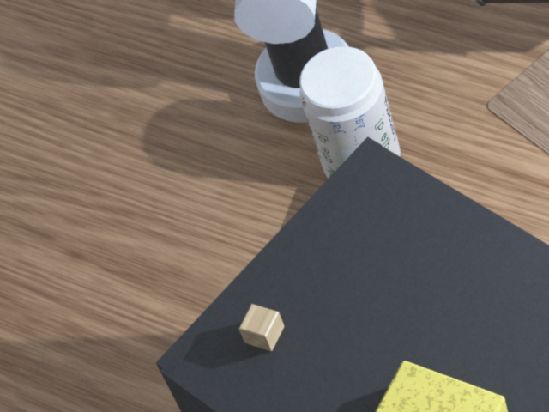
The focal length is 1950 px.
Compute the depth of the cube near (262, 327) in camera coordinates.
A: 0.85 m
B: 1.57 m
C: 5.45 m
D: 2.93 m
B

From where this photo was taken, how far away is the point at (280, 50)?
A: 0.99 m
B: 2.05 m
B

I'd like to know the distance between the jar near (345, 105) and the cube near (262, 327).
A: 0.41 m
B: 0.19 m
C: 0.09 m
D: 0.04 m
A

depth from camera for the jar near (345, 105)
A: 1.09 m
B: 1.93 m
B

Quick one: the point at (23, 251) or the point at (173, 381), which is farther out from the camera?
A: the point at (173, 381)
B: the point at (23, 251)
B

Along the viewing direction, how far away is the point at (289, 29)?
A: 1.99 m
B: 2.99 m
A

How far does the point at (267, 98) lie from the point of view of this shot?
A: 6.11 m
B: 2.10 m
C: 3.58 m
B

